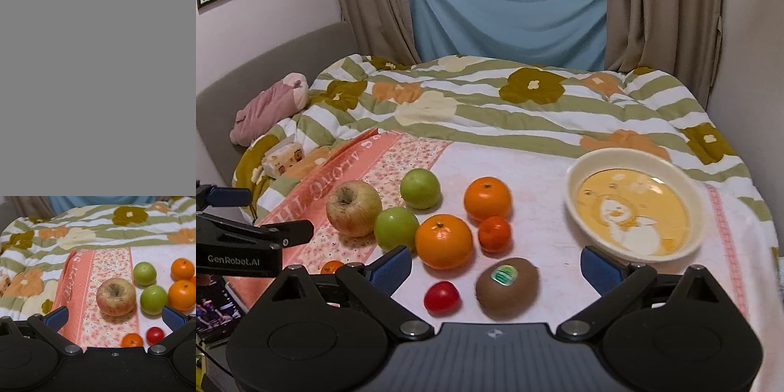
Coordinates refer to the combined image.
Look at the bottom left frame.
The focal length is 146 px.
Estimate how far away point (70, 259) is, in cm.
41.4
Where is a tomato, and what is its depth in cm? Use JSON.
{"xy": [154, 335], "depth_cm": 21.4}
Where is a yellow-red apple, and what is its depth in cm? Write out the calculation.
Pixel: (115, 297)
Edges: (115, 277), (116, 316)
Span in pixels = √((116 - 115)² + (316 - 277)²) = 39 px
Physical span ≈ 6.9 cm
Depth = focal length × physical span / span in pixels = 146 × 6.9 / 39 = 25.8 cm
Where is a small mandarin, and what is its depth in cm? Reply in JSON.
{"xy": [182, 269], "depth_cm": 29.5}
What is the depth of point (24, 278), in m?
0.688
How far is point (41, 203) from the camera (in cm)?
122.8
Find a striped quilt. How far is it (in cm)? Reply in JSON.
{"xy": [98, 224], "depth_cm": 98.1}
